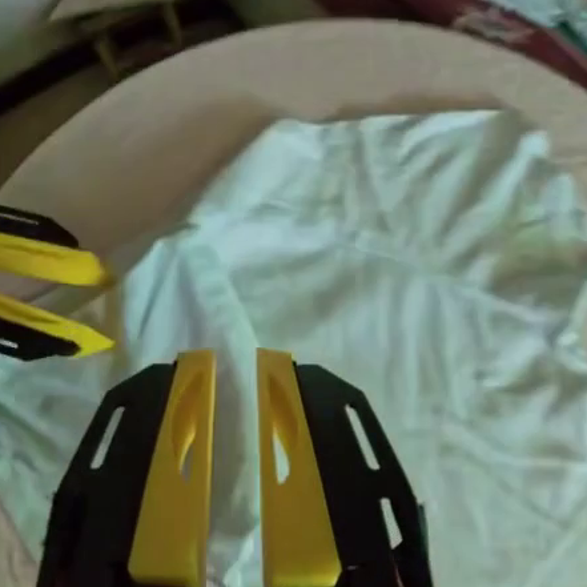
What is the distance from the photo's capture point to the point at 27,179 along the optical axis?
0.341 metres

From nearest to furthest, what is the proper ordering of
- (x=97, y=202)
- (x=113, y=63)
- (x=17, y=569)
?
(x=17, y=569), (x=97, y=202), (x=113, y=63)

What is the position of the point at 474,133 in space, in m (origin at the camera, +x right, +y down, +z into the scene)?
(0.188, -0.167, 0.352)

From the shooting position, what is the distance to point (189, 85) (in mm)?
376

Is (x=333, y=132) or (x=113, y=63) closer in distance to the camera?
(x=333, y=132)

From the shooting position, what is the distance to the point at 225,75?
0.380 meters

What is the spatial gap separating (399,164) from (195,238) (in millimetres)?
195

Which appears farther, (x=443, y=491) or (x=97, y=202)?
(x=97, y=202)

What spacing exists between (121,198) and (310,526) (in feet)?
1.096

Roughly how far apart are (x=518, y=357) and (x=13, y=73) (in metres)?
2.244

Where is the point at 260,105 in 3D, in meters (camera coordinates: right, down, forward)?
(-0.028, -0.191, 0.360)

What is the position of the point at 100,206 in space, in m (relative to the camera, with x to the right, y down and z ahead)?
(-0.177, -0.087, 0.319)

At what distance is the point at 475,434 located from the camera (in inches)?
9.79

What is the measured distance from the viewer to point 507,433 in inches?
9.80

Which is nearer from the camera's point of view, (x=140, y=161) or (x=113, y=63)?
(x=140, y=161)

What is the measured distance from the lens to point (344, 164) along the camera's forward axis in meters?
0.330

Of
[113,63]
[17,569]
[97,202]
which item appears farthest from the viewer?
[113,63]

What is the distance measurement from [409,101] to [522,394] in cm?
29.8

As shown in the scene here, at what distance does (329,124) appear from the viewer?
34.9cm

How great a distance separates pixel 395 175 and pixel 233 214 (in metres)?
0.150

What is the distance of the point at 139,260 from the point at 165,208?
58 mm

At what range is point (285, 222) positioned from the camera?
0.986ft

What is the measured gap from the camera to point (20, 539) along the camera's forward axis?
0.684 feet
